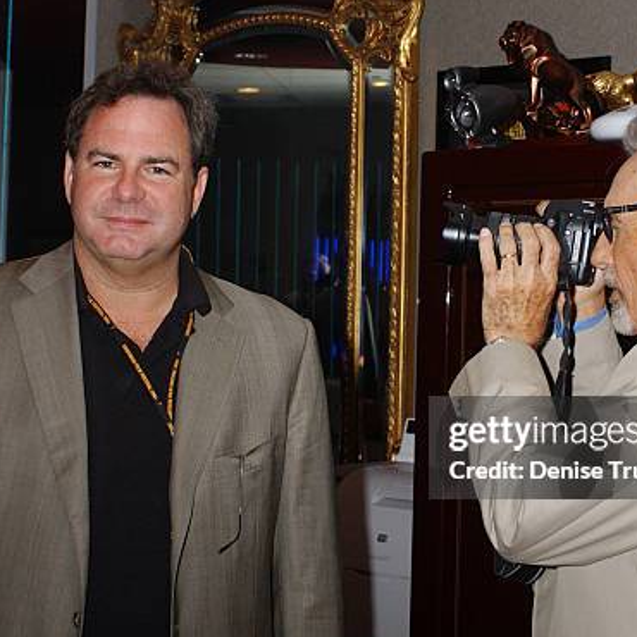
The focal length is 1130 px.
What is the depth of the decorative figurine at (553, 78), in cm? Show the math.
Endpoints: (525, 21), (563, 135)
Physical span: about 27.9 cm
Span in the image = sqrt((563 - 525)^2 + (135 - 21)^2) = 120 px
Depth = focal length * physical span / span in the image = 1130 * 27.9 / 120 = 262.7 cm
